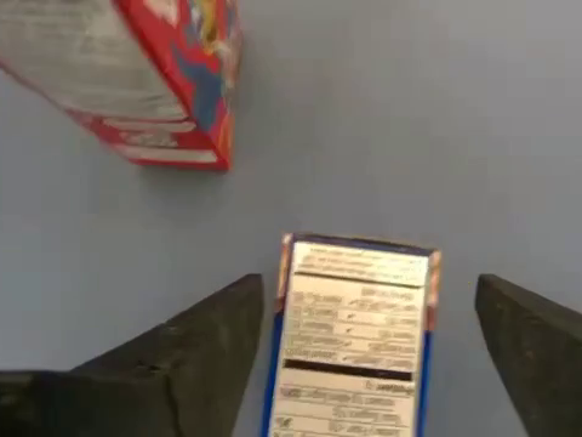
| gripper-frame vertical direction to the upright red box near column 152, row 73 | up |
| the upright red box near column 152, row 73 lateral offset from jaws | left by 6 centimeters |
